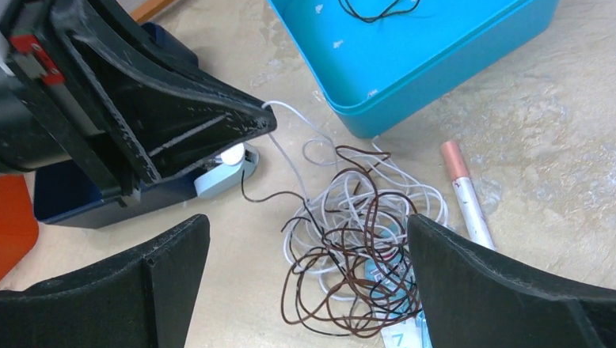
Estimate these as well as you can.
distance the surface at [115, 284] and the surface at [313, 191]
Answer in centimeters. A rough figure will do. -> around 23 centimeters
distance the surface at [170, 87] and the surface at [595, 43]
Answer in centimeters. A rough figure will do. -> around 29 centimeters
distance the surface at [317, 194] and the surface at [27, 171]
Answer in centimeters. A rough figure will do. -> around 20 centimeters
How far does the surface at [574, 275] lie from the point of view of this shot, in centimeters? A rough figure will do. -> around 22 centimeters
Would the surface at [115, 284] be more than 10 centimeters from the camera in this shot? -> no
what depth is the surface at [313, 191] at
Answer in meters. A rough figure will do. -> around 0.31 meters
